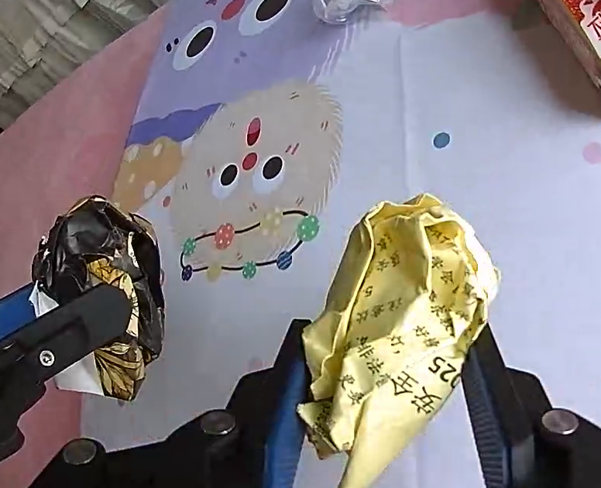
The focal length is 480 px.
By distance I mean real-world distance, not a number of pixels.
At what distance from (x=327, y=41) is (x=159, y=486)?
39.5 centimetres

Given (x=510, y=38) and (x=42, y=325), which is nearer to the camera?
(x=42, y=325)

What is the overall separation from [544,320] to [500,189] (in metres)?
0.08

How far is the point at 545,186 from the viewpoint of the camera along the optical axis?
24.4 centimetres

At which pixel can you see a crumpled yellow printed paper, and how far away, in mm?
[404, 321], 101 mm

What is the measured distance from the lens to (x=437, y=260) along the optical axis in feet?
0.34

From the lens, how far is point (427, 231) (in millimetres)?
108

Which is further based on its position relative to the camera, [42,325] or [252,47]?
[252,47]

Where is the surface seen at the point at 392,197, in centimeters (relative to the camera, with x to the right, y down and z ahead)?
(5.8, -2.9, 30.0)

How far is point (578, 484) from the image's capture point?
2.25 inches

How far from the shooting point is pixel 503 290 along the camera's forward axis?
0.785 feet

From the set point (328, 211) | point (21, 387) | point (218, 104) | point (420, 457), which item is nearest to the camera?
point (21, 387)

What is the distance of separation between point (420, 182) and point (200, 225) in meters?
0.19

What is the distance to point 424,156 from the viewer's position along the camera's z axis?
298 mm

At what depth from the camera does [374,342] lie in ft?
0.33

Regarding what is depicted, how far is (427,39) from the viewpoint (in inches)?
13.11

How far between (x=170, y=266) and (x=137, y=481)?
33.8cm

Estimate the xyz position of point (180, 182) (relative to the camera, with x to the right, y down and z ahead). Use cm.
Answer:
(-11.2, -5.5, 43.4)
